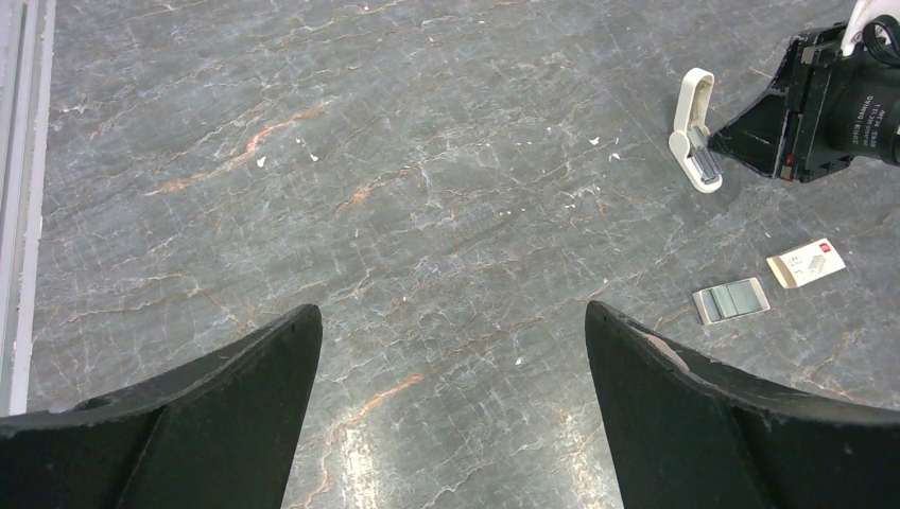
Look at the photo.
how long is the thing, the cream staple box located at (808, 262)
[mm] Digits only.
57
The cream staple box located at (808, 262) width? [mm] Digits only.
30
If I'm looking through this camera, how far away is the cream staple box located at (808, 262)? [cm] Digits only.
40.2
